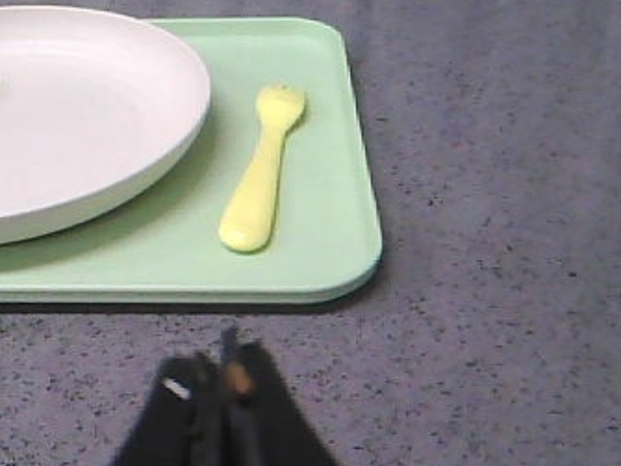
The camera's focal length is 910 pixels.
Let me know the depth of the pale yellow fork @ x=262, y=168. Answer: About 435 mm.
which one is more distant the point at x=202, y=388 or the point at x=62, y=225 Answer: The point at x=62, y=225.
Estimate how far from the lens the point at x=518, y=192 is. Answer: About 439 mm.
